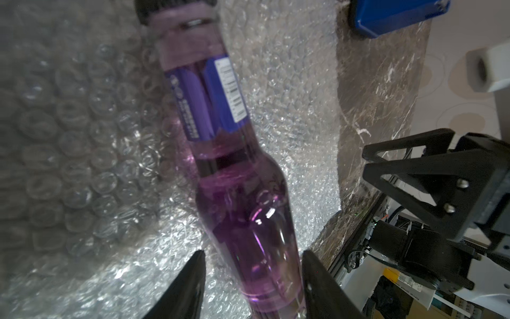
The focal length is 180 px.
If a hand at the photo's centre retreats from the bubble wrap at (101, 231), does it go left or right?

right

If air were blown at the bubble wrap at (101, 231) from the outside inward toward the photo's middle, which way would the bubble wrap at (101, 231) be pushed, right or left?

right

